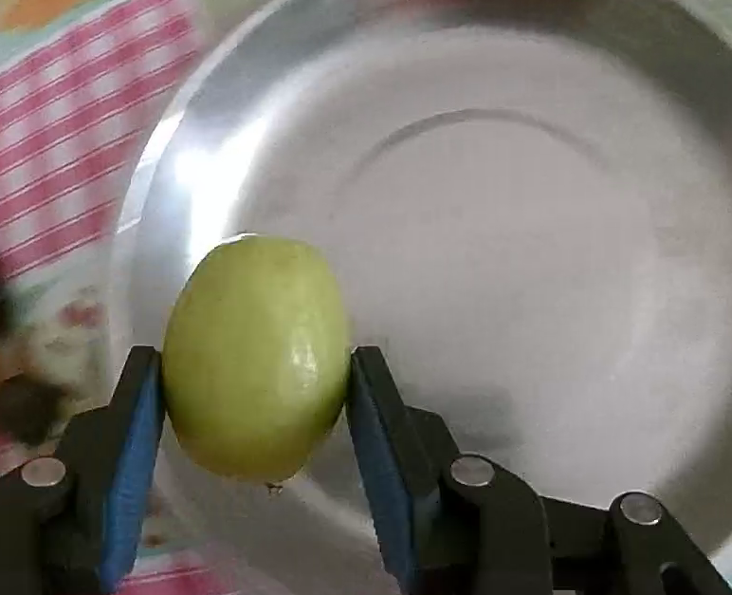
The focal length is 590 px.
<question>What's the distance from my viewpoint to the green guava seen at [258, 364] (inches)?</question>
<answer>4.2 inches.</answer>
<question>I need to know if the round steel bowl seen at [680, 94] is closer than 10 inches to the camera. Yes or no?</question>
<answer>Yes.</answer>
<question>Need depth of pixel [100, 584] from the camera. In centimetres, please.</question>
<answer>6.4 centimetres.</answer>
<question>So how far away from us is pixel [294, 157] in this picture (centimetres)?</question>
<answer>20.0 centimetres.</answer>
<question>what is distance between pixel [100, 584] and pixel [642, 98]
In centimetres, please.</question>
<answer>20.8 centimetres.</answer>
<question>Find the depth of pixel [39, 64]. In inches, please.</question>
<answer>9.2 inches.</answer>
